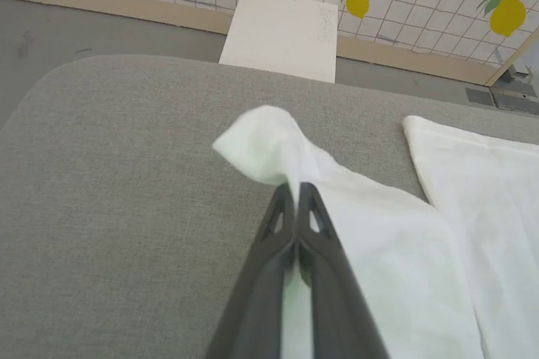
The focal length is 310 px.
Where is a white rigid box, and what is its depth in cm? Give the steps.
Position in the image: (281, 33)
Edges: (231, 25), (336, 43)
Size in pixels = √((336 − 231)² + (43 − 25)²) = 107 px
True size ≈ 22.1 cm
Distance from the camera = focal length × true size ÷ size in pixels = 310 × 22.1 ÷ 107 = 64.0 cm
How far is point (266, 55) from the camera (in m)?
0.613
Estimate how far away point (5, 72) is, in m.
0.698
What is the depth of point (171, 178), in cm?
23.0
